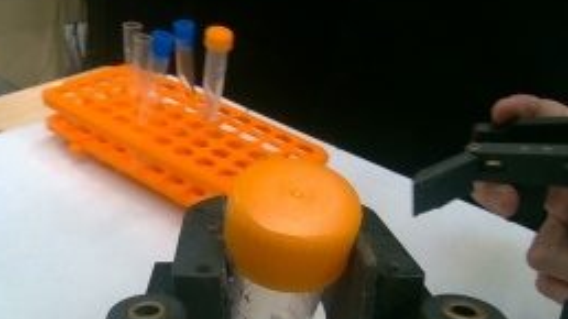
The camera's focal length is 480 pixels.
- In the camera image, the orange cap located at (293, 218) is present on which side of the blue cap located at (164, 38): left or right?
- Right.
- If two balls were rolled at equal speed straight from the camera, one to the blue cap located at (164, 38) and one to the orange cap located at (293, 218), which object would be hit later, the orange cap located at (293, 218) or the blue cap located at (164, 38)?
- The blue cap.
- To push the blue cap located at (164, 38) away from the orange cap located at (293, 218), should I put my hand on the right or left side of the blue cap located at (164, 38), as seen from the camera?
- Right.
- Does the part of the orange rack located at (179, 152) fall inside the left half of the frame?
- Yes.
- Suppose a radar at the camera lens pinged once. Would the echo off the orange cap located at (293, 218) arrive after the echo off the blue cap located at (164, 38)?
- No.
